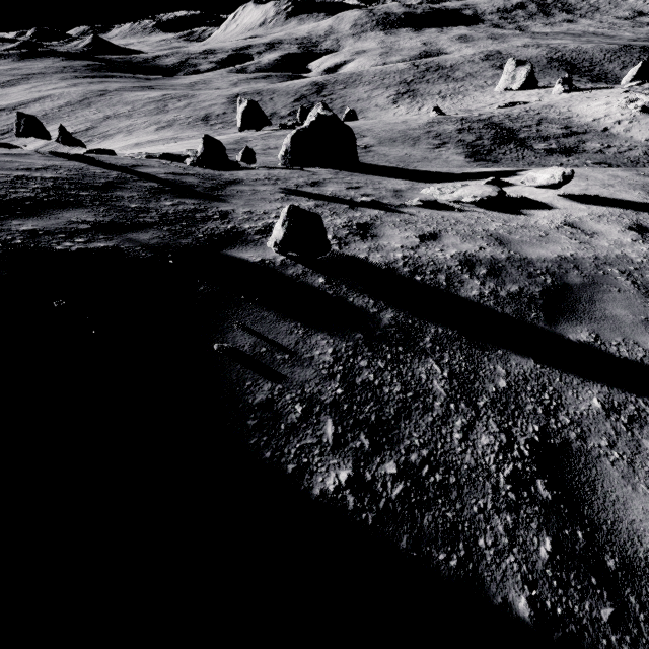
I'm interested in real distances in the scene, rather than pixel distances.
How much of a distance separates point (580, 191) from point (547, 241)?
4581 millimetres

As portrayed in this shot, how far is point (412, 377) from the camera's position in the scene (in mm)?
2613

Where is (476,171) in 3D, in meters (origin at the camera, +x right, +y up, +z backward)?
(5.72, 5.76, -12.24)

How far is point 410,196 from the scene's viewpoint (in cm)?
802

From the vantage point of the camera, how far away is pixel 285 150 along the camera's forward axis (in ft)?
38.7

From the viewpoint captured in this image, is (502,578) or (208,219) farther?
(208,219)

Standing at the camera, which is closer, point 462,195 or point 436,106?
point 462,195

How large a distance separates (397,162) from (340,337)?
13981mm

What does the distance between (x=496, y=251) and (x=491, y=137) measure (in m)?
21.7

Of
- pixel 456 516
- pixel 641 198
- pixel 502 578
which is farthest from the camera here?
pixel 641 198

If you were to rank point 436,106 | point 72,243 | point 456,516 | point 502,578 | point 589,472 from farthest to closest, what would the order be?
1. point 436,106
2. point 72,243
3. point 589,472
4. point 456,516
5. point 502,578

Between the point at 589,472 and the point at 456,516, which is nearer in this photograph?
the point at 456,516

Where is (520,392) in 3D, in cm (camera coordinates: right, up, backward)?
(159, -55, -262)

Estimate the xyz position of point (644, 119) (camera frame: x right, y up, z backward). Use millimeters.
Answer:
(23539, 15108, -23875)

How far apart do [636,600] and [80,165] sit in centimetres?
915

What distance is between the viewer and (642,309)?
3.76 metres

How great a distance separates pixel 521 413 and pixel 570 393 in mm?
560

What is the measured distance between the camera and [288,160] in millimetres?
11945

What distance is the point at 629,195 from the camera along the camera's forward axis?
305 inches

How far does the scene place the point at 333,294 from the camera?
10.9 feet

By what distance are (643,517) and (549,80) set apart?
3629 inches

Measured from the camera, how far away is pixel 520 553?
1.75 meters

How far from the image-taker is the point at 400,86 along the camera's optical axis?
68.9 metres
